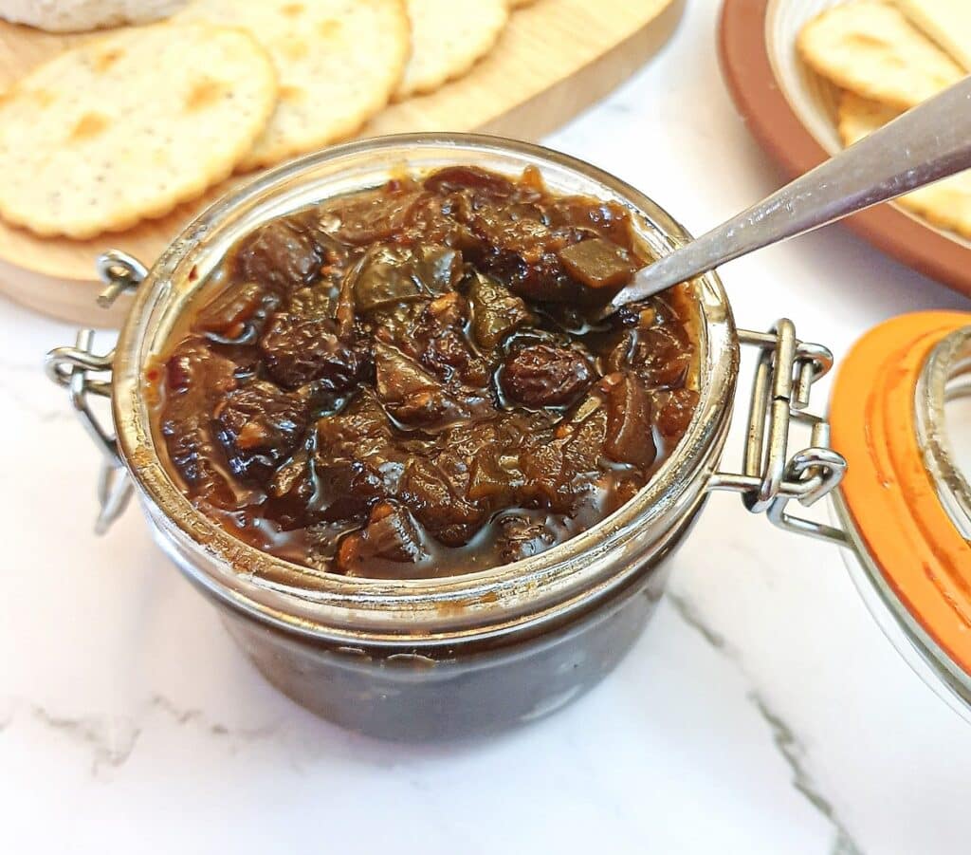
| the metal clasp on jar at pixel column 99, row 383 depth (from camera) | 21.7 cm |
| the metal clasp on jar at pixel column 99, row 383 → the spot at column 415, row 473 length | 5.8 cm |
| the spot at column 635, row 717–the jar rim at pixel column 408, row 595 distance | 7.1 cm |
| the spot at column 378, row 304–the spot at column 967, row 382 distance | 11.0 cm |
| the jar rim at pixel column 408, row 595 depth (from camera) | 18.4 cm |
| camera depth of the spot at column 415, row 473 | 19.6 cm |
